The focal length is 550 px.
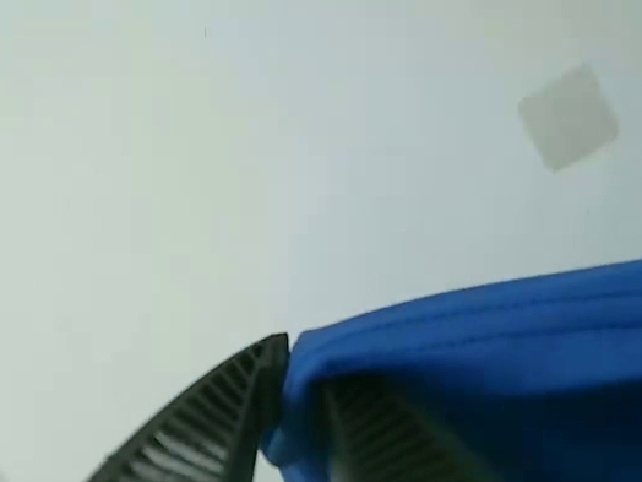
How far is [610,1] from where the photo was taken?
16.04 inches

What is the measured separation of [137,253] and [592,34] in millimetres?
385

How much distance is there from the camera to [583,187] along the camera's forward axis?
0.424 meters

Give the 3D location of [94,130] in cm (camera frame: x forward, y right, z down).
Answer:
(43.9, -17.7, -8.6)

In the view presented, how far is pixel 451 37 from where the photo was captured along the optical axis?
1.361 ft

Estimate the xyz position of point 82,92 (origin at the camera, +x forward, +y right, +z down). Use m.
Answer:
(0.436, -0.185, -0.115)

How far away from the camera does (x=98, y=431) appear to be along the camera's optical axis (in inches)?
18.25

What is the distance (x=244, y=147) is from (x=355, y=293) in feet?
0.475

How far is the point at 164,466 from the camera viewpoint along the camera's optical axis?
0.286ft

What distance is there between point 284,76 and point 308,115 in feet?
0.112

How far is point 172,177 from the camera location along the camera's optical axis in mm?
439

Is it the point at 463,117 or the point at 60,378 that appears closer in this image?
the point at 463,117

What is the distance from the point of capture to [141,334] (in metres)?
0.454

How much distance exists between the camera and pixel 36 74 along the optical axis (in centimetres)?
43.7

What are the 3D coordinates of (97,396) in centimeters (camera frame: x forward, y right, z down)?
(46.1, -18.6, 13.0)

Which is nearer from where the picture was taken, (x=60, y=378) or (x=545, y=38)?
(x=545, y=38)

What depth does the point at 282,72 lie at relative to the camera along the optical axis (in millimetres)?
426

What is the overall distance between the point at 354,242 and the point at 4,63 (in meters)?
0.308

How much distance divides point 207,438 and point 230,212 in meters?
0.354

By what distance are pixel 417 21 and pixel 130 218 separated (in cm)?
26.8
